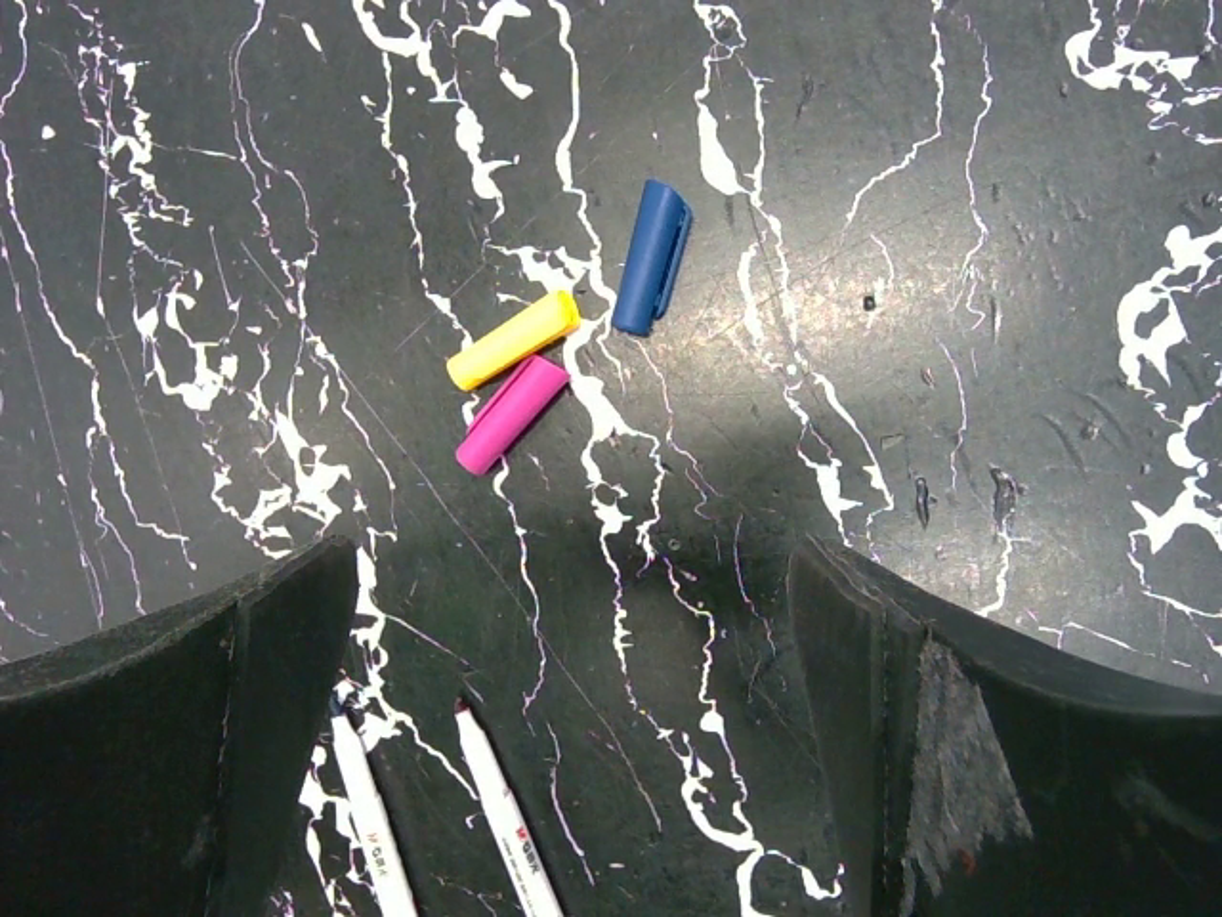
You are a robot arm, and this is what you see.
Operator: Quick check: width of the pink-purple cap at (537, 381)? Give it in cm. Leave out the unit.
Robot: 1.4
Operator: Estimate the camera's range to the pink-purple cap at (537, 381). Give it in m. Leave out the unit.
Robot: 0.218
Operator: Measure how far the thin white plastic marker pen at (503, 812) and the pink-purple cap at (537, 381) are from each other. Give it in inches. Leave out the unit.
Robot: 5.3
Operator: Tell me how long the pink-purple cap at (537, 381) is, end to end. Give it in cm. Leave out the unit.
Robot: 4.0
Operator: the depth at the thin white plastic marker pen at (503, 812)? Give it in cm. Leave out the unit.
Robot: 23.4
